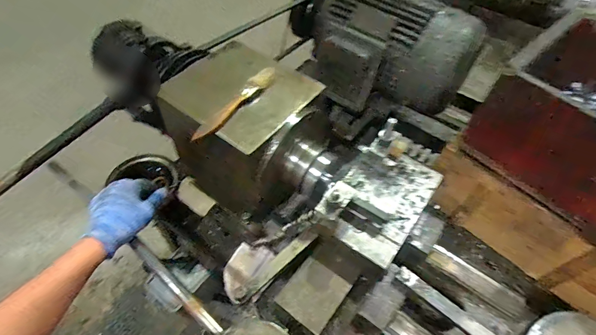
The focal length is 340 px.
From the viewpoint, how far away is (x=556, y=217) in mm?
521

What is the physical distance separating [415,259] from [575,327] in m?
0.207

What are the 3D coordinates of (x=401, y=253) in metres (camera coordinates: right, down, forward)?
(0.155, 0.128, 0.514)

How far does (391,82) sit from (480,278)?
369mm

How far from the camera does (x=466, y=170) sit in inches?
23.53

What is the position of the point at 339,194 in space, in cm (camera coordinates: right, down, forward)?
(5.0, 3.3, 41.1)

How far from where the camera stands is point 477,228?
2.098ft

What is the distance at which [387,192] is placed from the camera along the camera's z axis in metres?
0.489

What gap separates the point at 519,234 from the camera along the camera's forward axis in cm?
58.2

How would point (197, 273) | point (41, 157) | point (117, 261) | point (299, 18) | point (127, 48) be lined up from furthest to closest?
point (117, 261) > point (299, 18) > point (197, 273) > point (127, 48) > point (41, 157)

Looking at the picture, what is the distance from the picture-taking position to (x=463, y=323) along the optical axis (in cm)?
42.8

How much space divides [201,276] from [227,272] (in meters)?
0.078

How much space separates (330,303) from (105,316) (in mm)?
1158

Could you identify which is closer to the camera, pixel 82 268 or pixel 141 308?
pixel 82 268

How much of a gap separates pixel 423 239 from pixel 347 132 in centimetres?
30.2

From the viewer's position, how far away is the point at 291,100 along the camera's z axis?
0.454m

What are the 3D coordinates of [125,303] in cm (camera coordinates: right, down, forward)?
(-64.0, 50.5, 127.3)

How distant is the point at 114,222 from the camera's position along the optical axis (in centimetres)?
46.2

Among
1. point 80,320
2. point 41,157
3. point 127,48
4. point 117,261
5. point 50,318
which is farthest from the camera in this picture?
point 117,261

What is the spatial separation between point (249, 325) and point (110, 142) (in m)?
0.428

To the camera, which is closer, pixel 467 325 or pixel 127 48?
pixel 467 325

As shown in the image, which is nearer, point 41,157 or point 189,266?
point 41,157

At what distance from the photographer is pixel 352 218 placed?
0.464 meters
